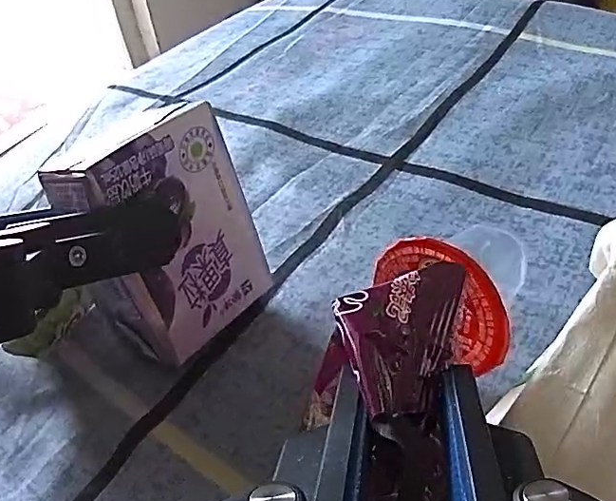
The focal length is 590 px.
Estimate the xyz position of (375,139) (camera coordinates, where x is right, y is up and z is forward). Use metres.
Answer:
(0.032, 0.054, 0.282)

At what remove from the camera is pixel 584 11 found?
0.348 m

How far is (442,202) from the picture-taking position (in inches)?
9.32

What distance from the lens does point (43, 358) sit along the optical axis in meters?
0.214

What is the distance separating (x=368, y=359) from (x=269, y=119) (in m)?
0.219

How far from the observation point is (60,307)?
20.2cm

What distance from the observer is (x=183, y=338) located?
18.5cm

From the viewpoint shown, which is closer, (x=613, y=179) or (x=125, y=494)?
(x=125, y=494)

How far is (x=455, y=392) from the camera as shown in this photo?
10.7cm

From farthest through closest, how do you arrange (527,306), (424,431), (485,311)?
(527,306), (485,311), (424,431)

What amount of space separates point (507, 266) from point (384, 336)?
0.315 feet

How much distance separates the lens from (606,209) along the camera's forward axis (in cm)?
21.2

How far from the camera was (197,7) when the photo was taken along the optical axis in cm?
132.2

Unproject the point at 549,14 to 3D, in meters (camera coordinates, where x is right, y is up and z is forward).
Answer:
(0.160, 0.162, 0.350)

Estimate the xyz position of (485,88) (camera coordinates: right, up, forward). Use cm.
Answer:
(9.5, 8.8, 29.9)

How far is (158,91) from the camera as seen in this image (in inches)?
14.74

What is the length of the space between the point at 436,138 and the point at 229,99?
135mm

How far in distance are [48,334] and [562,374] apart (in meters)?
0.178

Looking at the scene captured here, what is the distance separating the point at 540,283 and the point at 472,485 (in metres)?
0.129

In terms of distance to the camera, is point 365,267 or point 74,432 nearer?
point 74,432

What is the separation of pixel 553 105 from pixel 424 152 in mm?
77

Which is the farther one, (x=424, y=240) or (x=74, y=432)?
(x=74, y=432)

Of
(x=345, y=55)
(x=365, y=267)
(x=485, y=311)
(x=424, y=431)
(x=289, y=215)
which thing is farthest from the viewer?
(x=345, y=55)
